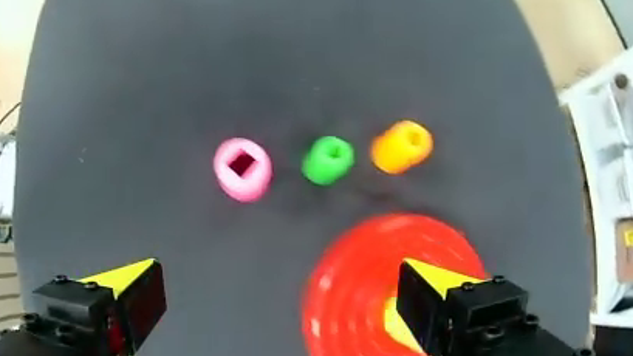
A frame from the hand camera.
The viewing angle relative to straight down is 14 degrees.
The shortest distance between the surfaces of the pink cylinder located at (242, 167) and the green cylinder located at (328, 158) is 2.5 cm.
